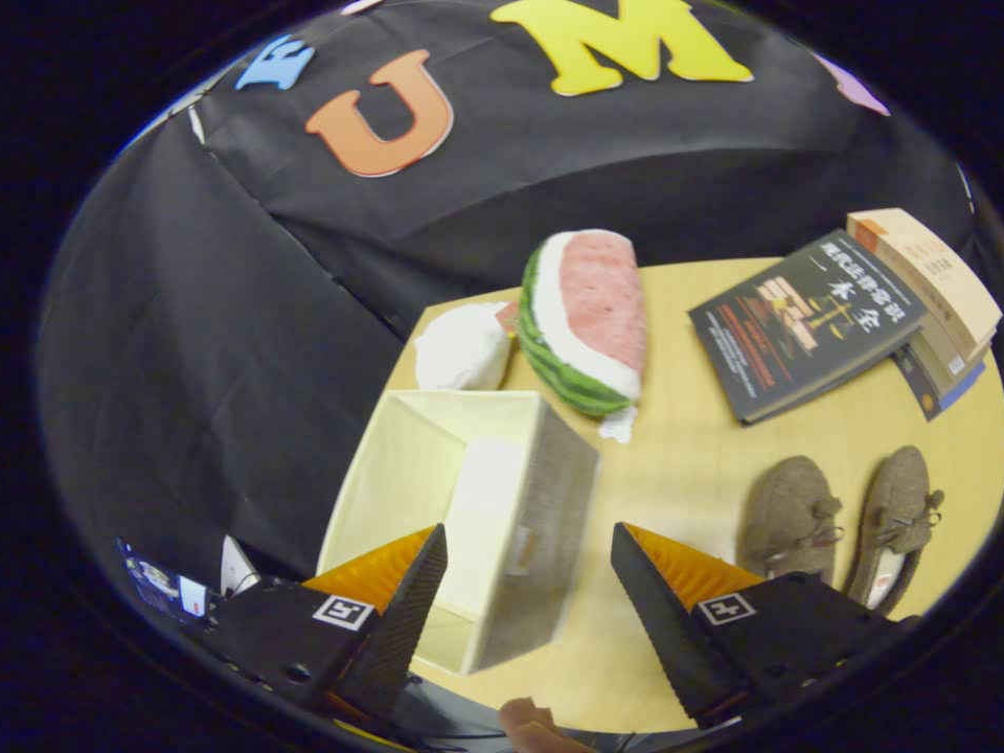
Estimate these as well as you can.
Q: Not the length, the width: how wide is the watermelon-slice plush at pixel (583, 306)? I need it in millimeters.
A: Around 144 mm, I'd say.
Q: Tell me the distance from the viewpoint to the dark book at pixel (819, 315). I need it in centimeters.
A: That's 25.4 cm.
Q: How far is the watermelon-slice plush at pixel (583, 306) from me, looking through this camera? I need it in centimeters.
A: The depth is 34.8 cm.
